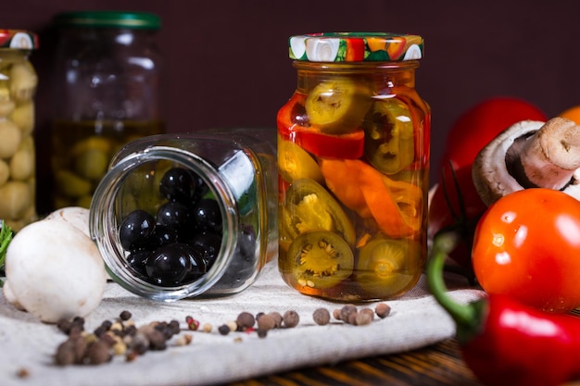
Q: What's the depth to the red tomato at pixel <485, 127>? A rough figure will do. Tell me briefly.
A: 79 cm.
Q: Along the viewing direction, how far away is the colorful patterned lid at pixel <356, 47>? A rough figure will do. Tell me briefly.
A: 56 cm, roughly.
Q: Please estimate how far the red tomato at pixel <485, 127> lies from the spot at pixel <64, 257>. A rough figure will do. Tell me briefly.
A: Approximately 33 cm.
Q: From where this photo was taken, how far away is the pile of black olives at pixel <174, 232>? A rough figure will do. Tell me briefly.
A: About 61 cm from the camera.
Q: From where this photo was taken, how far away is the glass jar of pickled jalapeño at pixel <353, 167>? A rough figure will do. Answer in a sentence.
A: I'd say 58 cm.
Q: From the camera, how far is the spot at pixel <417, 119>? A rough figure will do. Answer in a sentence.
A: The camera is 59 cm from the spot at pixel <417, 119>.
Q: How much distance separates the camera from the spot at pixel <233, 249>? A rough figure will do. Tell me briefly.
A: About 58 cm.
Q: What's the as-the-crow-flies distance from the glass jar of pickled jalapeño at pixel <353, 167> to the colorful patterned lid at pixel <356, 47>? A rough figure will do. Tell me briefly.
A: 6 cm
